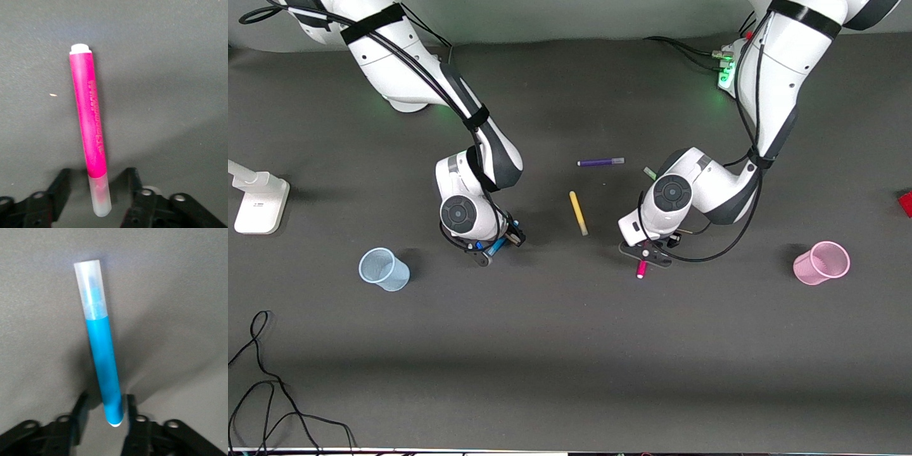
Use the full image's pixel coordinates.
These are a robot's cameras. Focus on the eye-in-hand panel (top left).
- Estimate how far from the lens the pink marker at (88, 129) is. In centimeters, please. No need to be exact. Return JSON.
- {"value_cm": 14}
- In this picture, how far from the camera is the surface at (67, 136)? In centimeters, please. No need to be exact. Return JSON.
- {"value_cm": 15}
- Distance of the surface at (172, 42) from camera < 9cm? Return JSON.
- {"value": false}
